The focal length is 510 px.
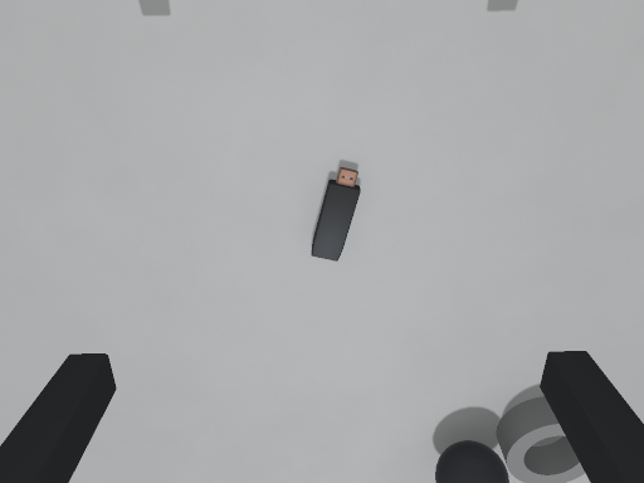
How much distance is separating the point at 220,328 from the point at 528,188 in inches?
6.34

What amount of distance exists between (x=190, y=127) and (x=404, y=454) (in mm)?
225

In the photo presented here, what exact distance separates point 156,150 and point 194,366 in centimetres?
12.0

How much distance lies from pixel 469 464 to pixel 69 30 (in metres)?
0.275

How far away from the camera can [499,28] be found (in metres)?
0.190

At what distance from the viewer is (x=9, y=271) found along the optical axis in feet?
0.796

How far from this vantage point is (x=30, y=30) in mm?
191

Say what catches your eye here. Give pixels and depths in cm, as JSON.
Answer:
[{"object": "plug", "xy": [336, 215], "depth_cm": 22.2}, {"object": "ball", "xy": [471, 464], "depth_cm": 27.2}]

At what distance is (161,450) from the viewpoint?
0.304 metres

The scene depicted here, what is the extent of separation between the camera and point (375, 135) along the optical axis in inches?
8.28

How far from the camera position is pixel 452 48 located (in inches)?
7.63

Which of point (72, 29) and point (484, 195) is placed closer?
point (72, 29)

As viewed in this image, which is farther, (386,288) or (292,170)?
(386,288)

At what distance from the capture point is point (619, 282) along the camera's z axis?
0.806 feet

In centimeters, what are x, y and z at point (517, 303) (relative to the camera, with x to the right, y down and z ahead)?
(9.6, 3.1, 25.2)

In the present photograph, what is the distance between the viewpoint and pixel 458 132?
0.210m

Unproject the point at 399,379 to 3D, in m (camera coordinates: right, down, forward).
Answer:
(0.042, 0.075, 0.276)

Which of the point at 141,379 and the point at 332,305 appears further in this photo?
the point at 141,379
